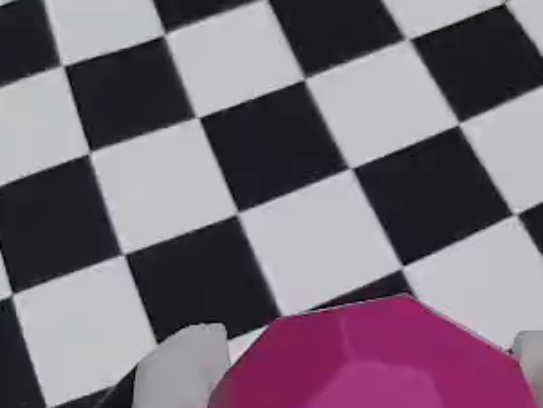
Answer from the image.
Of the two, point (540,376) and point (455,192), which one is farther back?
Point (455,192)
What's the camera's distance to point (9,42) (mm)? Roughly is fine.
181 mm
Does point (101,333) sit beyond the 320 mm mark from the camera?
No
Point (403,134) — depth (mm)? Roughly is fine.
166 mm
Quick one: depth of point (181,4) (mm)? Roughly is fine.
185 mm
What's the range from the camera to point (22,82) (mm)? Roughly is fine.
176 mm
